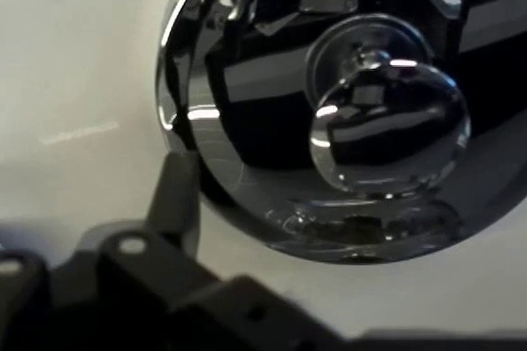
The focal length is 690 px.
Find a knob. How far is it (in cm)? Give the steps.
Position in the image: (393, 119)
Edges: (317, 106), (464, 150)
Size in the image = sqrt((464 - 317)^2 + (150 - 106)^2) = 153 px
True size ≈ 4.6 cm
Depth = focal length * true size / size in the image = 690 * 4.6 / 153 = 20.7 cm
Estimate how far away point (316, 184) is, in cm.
21.3
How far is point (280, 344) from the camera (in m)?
0.09
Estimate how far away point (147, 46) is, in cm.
21.2
